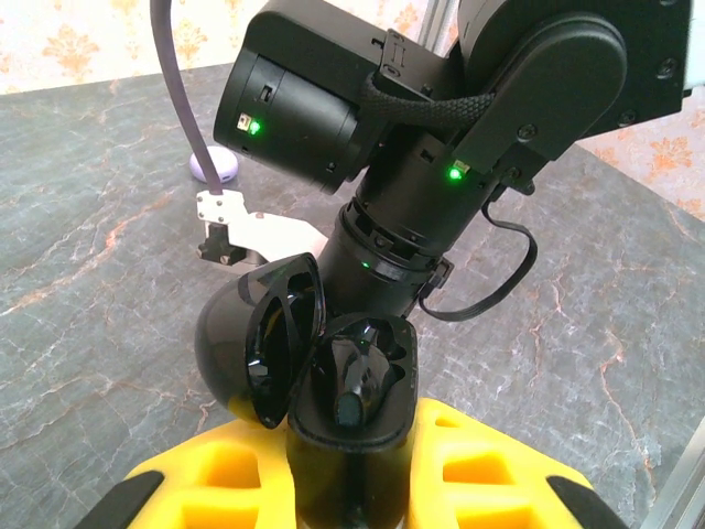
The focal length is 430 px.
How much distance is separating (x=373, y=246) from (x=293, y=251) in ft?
0.189

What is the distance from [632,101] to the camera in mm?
145

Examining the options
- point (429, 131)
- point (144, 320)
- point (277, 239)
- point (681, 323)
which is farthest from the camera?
point (681, 323)

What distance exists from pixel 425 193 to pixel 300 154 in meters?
0.057

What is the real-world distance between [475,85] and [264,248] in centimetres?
13.8

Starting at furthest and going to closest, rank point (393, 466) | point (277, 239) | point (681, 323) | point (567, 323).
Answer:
1. point (681, 323)
2. point (567, 323)
3. point (277, 239)
4. point (393, 466)

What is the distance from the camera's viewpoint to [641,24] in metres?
0.128

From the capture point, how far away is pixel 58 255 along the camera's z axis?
1.179ft

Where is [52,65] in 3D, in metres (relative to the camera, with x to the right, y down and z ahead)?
(-0.352, -0.238, 0.512)

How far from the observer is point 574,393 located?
0.360m

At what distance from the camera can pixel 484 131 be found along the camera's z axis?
0.493 ft

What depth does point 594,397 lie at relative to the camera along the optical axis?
14.21 inches

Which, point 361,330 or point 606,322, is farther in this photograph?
point 606,322

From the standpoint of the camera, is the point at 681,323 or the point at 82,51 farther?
the point at 82,51

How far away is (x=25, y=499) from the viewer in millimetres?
244

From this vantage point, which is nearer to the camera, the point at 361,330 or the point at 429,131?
the point at 361,330

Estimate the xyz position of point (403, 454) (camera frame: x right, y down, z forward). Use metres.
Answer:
(0.008, 0.028, 0.064)

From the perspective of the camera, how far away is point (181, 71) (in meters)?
0.601

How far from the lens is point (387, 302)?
220mm

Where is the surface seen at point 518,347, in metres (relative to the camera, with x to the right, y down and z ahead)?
(0.152, 0.073, 0.383)

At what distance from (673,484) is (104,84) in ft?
2.341

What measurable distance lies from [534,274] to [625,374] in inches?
4.79
